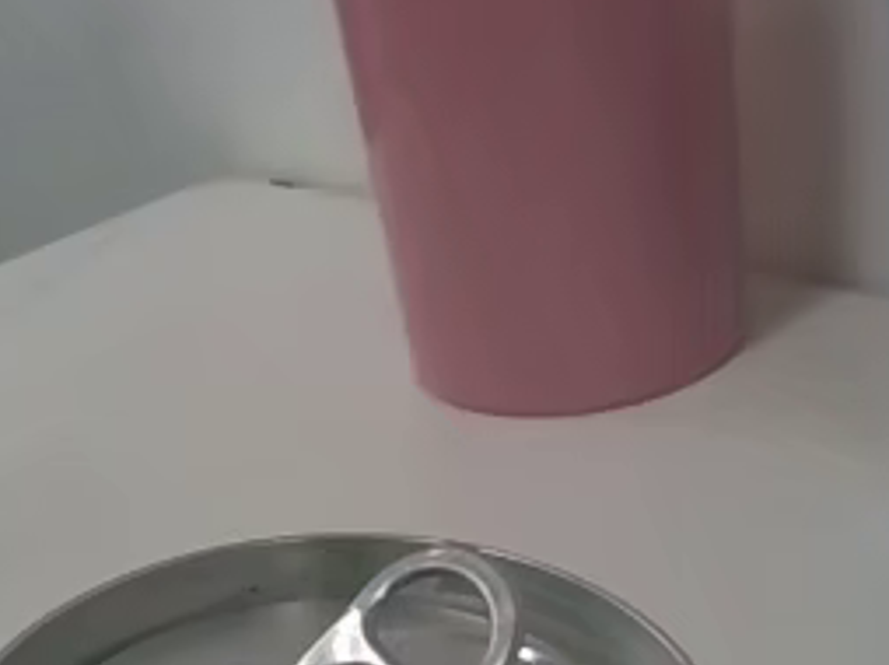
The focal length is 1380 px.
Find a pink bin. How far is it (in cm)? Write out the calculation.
Location: (537, 50)
Edge pixels: (367, 140), (728, 68)
Size in the image = sqrt((728 - 367)^2 + (140 - 68)^2) = 368 px
Actual size ≈ 14.1 cm
Distance from the camera = focal length * actual size / size in the image = 1380 * 14.1 / 368 = 52.9 cm
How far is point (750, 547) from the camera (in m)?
0.454
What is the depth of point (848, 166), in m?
0.592
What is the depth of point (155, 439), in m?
0.623
